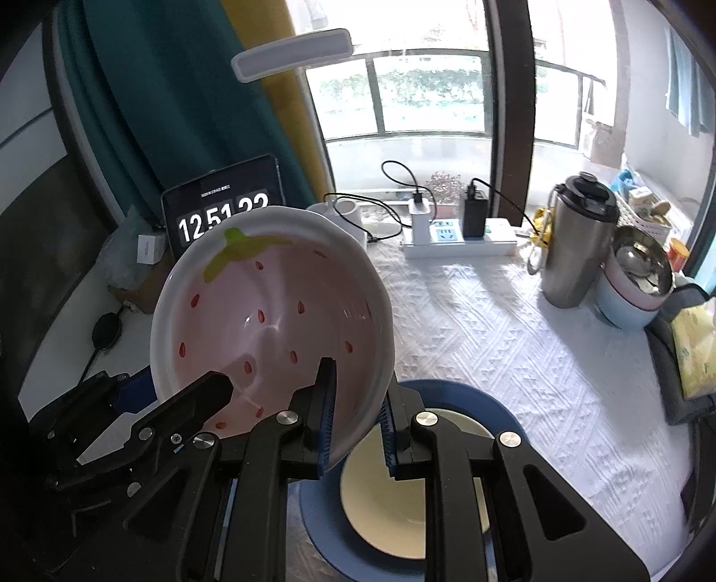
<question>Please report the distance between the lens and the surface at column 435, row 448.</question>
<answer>6.7 centimetres</answer>
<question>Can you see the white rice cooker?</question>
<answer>No</answer>
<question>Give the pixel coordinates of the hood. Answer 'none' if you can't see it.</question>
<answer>none</answer>
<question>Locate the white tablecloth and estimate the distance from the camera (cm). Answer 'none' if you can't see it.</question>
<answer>column 514, row 340, 29.4 centimetres</answer>
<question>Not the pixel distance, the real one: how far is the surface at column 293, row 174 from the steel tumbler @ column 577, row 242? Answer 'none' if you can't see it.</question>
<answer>43.9 centimetres</answer>
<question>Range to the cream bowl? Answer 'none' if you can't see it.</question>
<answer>18.0 centimetres</answer>
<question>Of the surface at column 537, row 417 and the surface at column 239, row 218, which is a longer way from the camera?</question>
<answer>The surface at column 537, row 417</answer>
